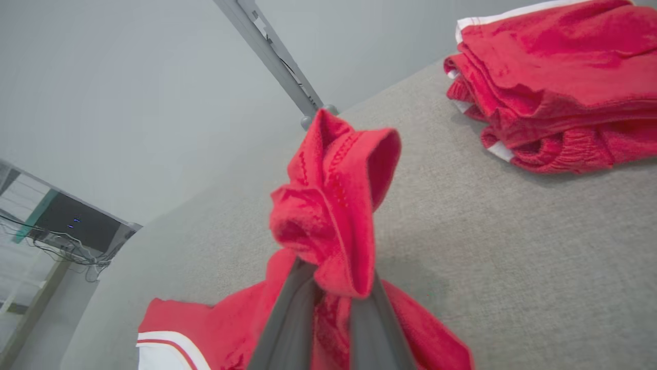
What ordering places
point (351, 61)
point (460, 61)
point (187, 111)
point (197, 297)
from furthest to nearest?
point (187, 111)
point (351, 61)
point (197, 297)
point (460, 61)

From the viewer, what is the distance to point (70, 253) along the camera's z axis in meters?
1.690

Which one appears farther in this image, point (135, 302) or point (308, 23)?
point (308, 23)

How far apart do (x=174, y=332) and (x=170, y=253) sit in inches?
7.42

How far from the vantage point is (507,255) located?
161mm

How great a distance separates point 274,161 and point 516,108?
32.7cm

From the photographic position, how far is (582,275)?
0.448 ft

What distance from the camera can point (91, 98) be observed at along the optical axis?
26.70 inches

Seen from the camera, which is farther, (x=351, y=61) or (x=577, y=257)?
(x=351, y=61)

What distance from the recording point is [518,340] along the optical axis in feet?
0.451

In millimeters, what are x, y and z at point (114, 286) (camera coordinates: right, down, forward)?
(-420, 161, 487)

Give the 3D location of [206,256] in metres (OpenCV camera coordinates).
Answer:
(-0.167, 0.071, 0.347)

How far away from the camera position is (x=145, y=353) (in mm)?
276

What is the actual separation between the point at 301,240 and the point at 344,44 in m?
0.629

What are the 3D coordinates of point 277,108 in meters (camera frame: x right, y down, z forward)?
(-0.142, -0.270, 0.710)

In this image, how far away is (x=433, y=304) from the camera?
0.168 m

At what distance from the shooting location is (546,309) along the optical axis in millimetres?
138

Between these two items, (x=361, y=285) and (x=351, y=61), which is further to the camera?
(x=351, y=61)

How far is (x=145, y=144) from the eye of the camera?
31.65 inches

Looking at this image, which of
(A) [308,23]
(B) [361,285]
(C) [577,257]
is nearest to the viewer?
(B) [361,285]

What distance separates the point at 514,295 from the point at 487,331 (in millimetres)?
27

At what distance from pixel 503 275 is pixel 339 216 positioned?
0.137 m

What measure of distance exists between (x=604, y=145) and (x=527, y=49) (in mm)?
102
